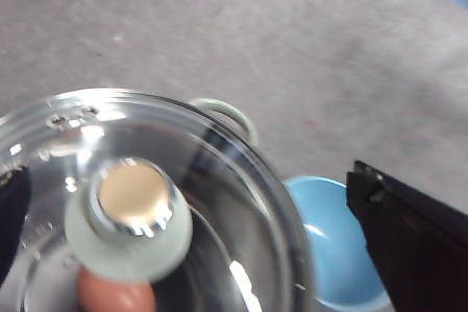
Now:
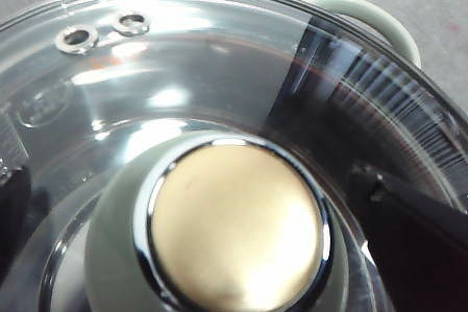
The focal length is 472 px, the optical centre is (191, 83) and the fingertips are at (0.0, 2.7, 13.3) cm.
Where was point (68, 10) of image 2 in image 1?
[51, 106]
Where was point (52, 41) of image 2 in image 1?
[44, 122]
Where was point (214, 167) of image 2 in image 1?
[127, 173]
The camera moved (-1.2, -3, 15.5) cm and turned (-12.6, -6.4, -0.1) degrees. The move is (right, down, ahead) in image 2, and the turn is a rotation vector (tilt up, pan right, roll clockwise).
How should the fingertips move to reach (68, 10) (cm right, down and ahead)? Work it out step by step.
Match in image 1: (51, 106)
Lens distortion: small
With the camera's turn undone = (51, 106) rotated by (12.6, 6.4, 0.1) degrees = (106, 2)
Disparity in x = 106 − 68 = 38 px
Pixels from centre = 106 − 191 = -85 px
Depth = (focal length × move right − pixels from centre × move ahead) ÷ disparity = (472 × (-1.2) − (-85) × 15.5) ÷ 38 = (-566.4 − (-1317.5)) ÷ 38 = 751.1 ÷ 38 = 19.8 cm
Right of the camera = (x − centre x) × depth ÷ focal length = (68 − 191) × 19.8 ÷ 472 = -5.2 cm
Down from the camera = (y − centre y) × depth ÷ focal length = (10 − 83) × 19.8 ÷ 472 = -3.1 cm
Offset = (right, down, depth) − fingertips = (-5.2, -3.1, 19.8) − (0.0, 2.7, 13.3) = (-5.2, -5.8, 6.5) cm
Between the fingers? no
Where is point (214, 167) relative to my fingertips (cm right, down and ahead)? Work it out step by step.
Match in image 1: (127, 173)
Lens distortion: small
With the camera's turn undone = (127, 173) rotated by (12.6, 6.4, 0.1) degrees = (181, 68)
Disparity in y = 68 − 167 = -99 px
Pixels from centre = 68 − 83 = -15 px
Depth = (focal length × move down − pixels from centre × move ahead) ÷ disparity = (472 × (-3) − (-15) × 15.5) ÷ (-99) = (-1416 − (-232.5)) ÷ (-99) = -1183.5 ÷ (-99) = 12.0 cm
Right of the camera = (x − centre x) × depth ÷ focal length = (214 − 191) × 12.0 ÷ 472 = 0.6 cm
Down from the camera = (y − centre y) × depth ÷ focal length = (167 − 83) × 12.0 ÷ 472 = 2.1 cm
Offset = (right, down, depth) − fingertips = (0.6, 2.1, 12.0) − (0.0, 2.7, 13.3) = (0.6, -0.6, -1.3) cm
Between the fingers? yes
